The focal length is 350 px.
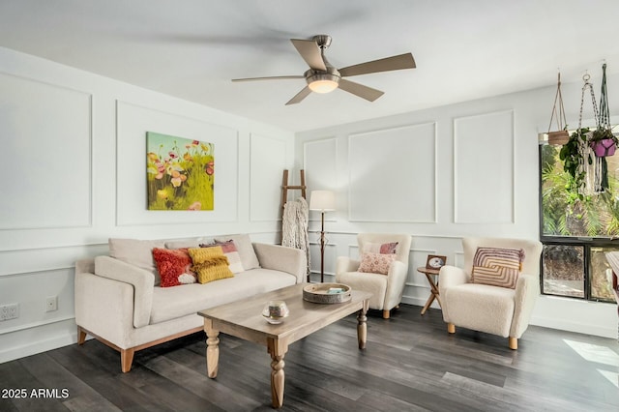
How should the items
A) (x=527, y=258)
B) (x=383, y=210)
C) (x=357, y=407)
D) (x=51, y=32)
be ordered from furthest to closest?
1. (x=383, y=210)
2. (x=527, y=258)
3. (x=51, y=32)
4. (x=357, y=407)

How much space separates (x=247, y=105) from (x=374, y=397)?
332 cm

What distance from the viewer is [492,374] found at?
246cm

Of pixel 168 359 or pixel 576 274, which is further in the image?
pixel 576 274

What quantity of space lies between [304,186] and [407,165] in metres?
1.58

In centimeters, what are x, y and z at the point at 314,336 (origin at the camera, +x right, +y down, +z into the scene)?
(5, 120, 324)

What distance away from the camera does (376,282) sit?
12.2 ft

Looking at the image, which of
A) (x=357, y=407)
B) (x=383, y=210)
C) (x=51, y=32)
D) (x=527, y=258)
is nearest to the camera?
(x=357, y=407)

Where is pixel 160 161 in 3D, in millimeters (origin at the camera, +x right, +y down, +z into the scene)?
(-1585, -467, 3736)

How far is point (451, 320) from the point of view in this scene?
10.6ft

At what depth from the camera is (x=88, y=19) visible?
2.31m

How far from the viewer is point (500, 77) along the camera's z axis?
3326mm

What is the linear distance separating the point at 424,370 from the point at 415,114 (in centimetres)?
304

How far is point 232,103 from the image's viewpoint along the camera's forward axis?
4.07 metres

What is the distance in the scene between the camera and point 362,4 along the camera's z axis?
7.03 feet

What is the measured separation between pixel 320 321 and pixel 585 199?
2881 millimetres

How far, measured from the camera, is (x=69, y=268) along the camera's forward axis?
3082mm

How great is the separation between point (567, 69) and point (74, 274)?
4717mm

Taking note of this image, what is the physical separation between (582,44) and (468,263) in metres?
2.13

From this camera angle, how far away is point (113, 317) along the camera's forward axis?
2582 millimetres

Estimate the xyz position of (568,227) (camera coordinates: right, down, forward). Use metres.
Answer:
(2.62, 0.22, 3.57)

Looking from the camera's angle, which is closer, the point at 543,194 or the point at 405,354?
the point at 405,354

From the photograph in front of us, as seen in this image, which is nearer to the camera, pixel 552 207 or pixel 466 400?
pixel 466 400
